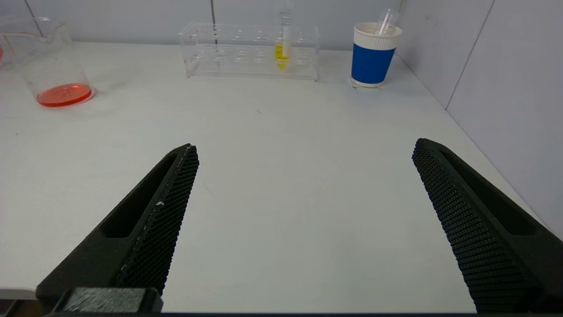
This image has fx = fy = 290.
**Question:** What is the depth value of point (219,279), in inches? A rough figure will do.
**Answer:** 9 inches

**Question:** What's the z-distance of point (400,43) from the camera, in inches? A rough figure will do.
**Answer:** 25 inches

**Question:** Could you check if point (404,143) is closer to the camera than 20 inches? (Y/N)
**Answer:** Y

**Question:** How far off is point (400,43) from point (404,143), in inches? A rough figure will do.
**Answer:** 14 inches

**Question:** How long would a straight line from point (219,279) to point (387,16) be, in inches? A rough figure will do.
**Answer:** 22 inches

